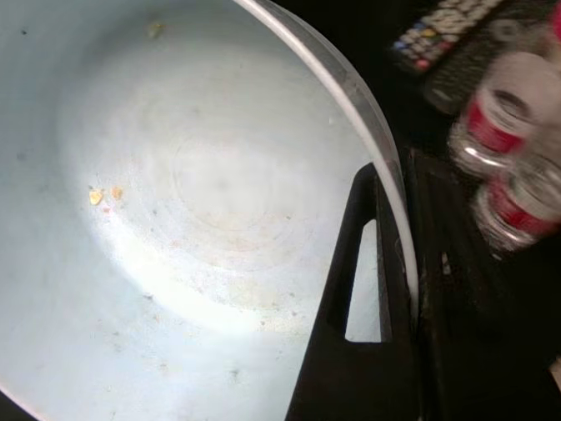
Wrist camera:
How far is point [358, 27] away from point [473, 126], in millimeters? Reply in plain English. A string stretched from point [358, 27] to point [473, 126] would measure 187 millimeters.
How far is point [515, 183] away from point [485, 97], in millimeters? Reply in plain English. A string stretched from point [515, 183] to point [485, 97] would measure 76 millimeters.
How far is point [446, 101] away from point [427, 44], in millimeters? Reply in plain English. A string stretched from point [446, 101] to point [427, 44] would measure 68 millimeters.
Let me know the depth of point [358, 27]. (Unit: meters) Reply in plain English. The estimated depth of point [358, 27] from the camera is 0.549 meters.
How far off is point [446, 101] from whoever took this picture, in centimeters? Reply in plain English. Looking through the camera, point [446, 101] is about 49.8 centimeters away.
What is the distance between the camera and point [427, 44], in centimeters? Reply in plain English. The z-distance from the camera to point [427, 44] is 52.2 centimeters.
